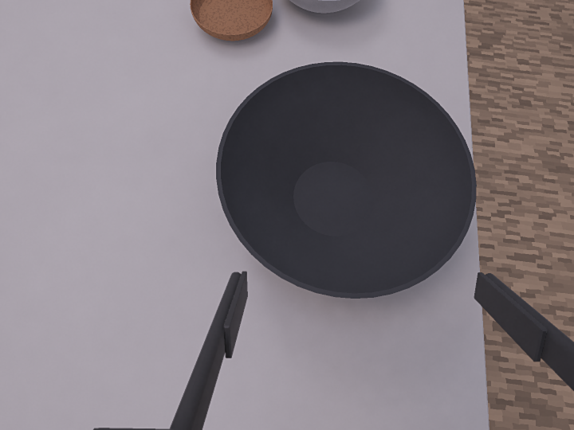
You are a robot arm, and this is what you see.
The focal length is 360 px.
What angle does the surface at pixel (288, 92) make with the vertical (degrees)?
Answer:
32 deg
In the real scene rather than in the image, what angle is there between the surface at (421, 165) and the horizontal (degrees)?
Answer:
46 deg
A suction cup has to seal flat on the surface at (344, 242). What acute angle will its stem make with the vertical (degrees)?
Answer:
37 deg
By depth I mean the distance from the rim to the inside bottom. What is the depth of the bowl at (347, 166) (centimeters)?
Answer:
6 cm
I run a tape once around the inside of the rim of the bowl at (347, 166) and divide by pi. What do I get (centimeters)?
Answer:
19 cm
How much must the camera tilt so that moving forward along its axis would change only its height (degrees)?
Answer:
20 deg
